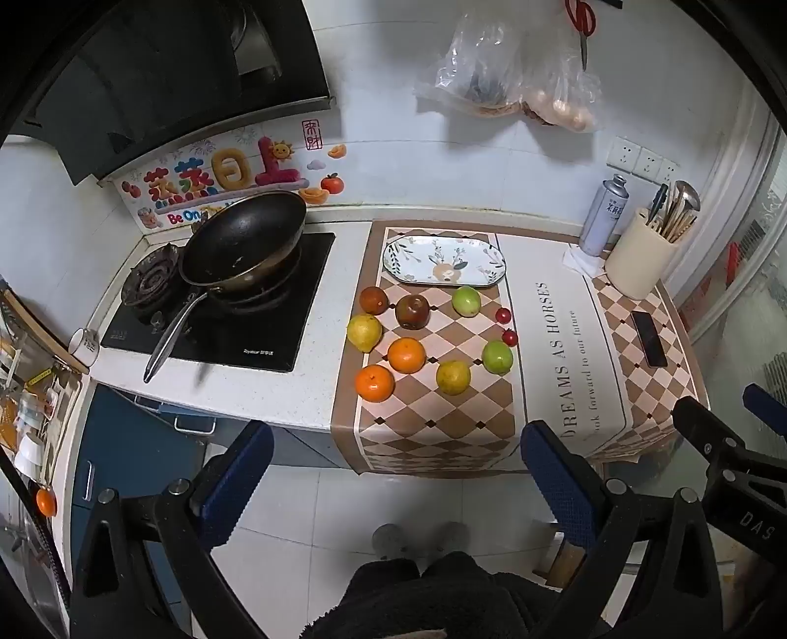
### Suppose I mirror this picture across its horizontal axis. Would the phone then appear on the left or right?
right

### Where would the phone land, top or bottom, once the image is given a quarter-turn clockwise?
bottom

